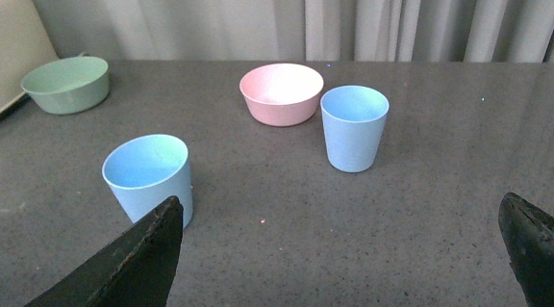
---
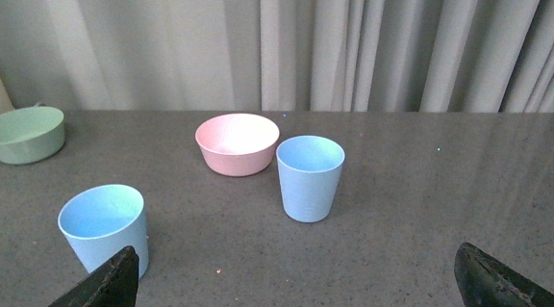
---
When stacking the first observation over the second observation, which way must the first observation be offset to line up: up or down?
down

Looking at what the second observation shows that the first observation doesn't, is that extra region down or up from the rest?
up

